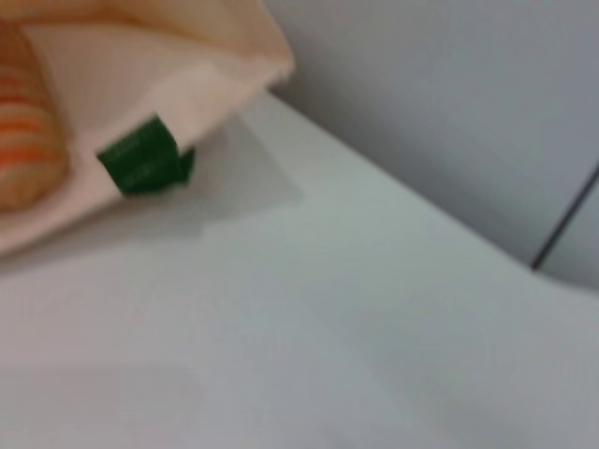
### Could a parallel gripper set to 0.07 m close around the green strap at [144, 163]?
yes

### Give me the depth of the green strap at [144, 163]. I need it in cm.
Depth: 30.1 cm.

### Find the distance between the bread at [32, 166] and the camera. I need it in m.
Close to 0.295 m.

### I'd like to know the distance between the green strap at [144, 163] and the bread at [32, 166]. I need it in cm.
I get 5.6 cm.

